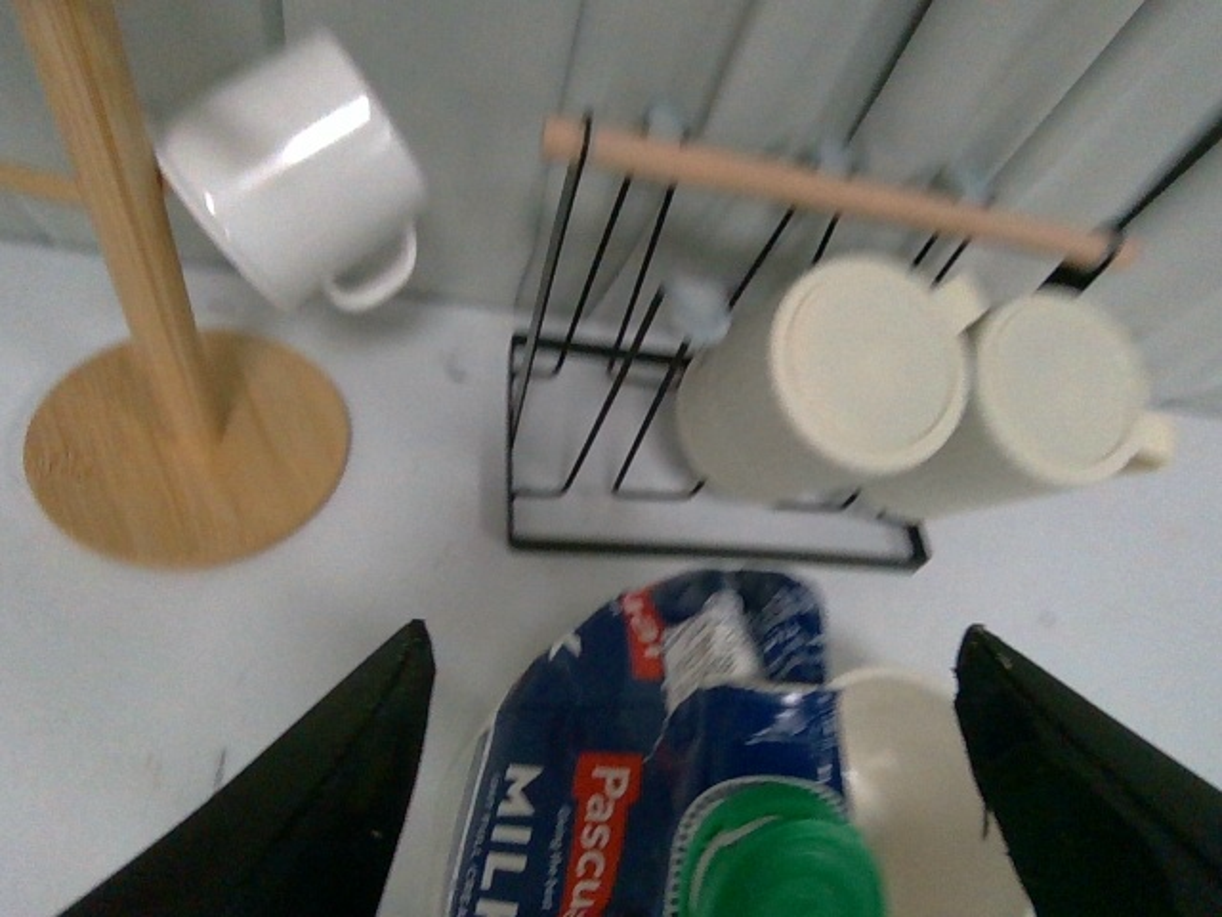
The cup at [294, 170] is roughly 7 cm across.
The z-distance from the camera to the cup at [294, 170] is 24 cm.
